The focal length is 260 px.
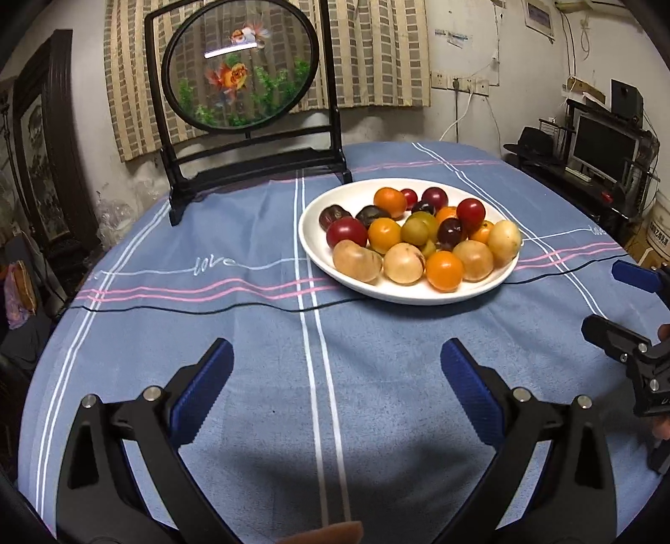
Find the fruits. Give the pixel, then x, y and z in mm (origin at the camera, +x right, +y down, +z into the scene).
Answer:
(420, 234), at (82, -36, 237)

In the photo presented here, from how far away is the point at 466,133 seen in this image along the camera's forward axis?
1.04m

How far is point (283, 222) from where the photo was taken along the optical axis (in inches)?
14.21

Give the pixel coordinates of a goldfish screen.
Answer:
(238,61)

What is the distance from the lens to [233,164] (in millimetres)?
462

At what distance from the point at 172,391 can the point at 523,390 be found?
4.63 inches

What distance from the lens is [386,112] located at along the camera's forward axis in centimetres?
98.5

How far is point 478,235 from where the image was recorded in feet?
0.81

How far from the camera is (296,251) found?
0.986 feet

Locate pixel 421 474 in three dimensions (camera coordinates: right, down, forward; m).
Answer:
(0.053, 0.126, 0.117)

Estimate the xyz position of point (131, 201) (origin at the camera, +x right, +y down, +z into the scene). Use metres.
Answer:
(-1.112, -0.378, 1.055)

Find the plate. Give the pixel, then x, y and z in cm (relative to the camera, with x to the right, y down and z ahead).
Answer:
(313, 247), at (-2.2, -2.5, 26.4)

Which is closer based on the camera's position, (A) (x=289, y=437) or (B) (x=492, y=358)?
(A) (x=289, y=437)

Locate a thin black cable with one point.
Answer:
[210, 312]

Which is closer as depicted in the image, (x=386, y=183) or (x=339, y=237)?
(x=339, y=237)

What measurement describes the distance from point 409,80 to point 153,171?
4.138 ft

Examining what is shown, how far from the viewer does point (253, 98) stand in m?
0.39

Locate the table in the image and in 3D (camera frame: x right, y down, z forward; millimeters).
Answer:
(251, 326), at (-74, 49, 220)

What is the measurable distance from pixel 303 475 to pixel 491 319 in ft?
0.64

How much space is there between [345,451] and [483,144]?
4.741 feet

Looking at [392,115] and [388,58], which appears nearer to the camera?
[388,58]

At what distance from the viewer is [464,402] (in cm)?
8.3
